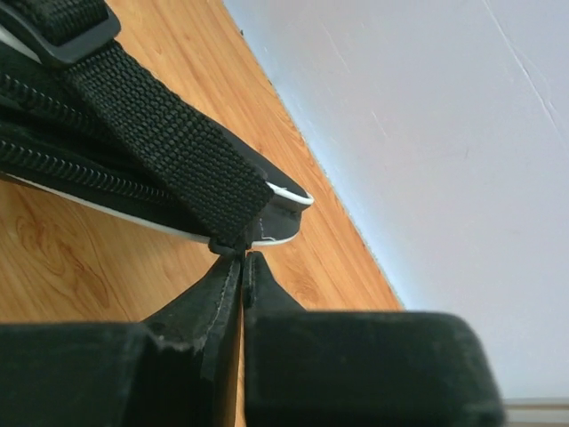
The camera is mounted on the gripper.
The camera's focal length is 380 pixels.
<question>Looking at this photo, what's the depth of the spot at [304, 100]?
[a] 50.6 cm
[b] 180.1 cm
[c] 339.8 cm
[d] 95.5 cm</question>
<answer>a</answer>
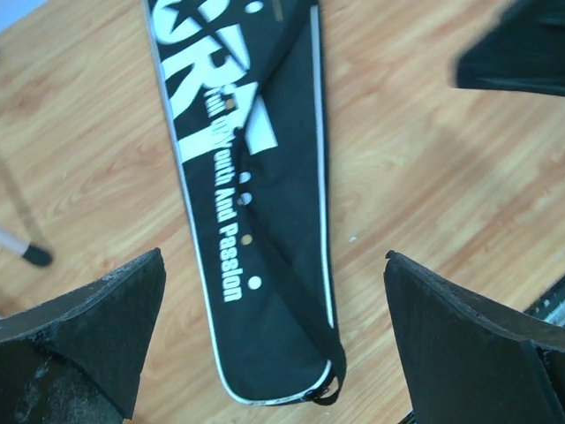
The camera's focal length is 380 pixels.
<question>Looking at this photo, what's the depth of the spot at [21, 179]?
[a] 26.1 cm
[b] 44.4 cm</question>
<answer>b</answer>
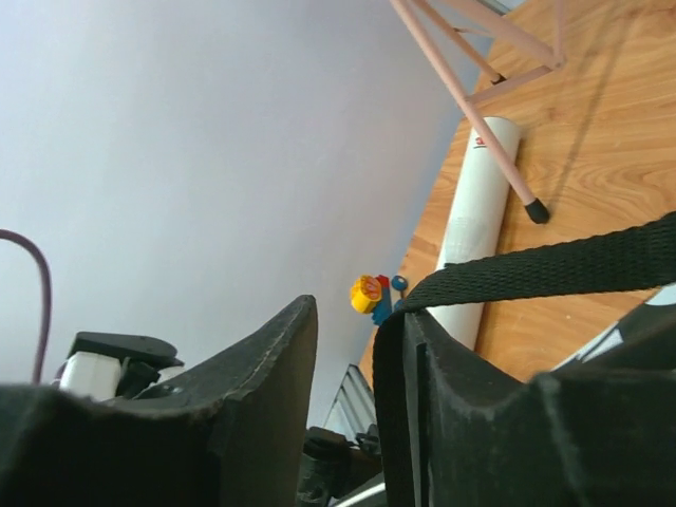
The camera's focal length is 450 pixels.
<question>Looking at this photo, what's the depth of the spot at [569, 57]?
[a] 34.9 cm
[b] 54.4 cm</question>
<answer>b</answer>
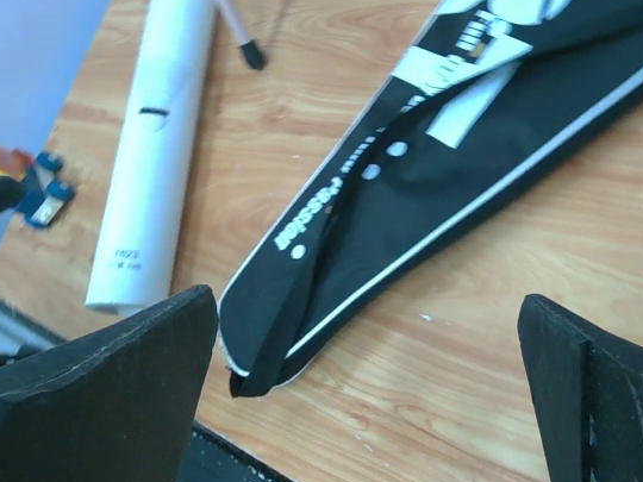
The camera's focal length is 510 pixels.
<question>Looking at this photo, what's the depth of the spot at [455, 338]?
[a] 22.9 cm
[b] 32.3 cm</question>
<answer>b</answer>
